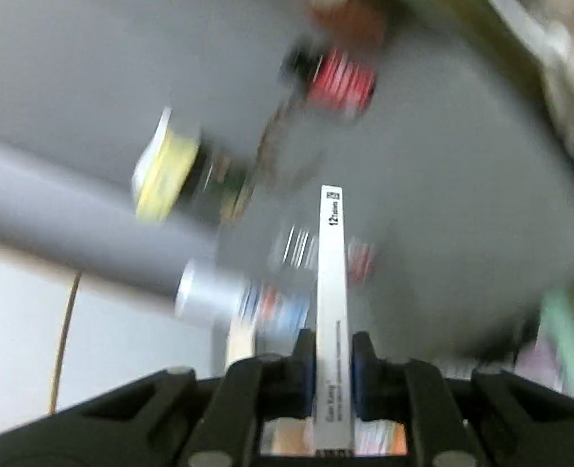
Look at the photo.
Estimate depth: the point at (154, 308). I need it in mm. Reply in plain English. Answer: It's roughly 726 mm from the lens.
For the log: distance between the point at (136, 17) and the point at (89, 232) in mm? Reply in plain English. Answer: approx 460 mm
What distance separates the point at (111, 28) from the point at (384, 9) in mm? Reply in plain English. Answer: Approximately 388 mm.
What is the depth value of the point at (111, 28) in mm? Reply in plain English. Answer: Looks like 521 mm.
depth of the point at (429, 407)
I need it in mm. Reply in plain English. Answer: Approximately 70 mm.
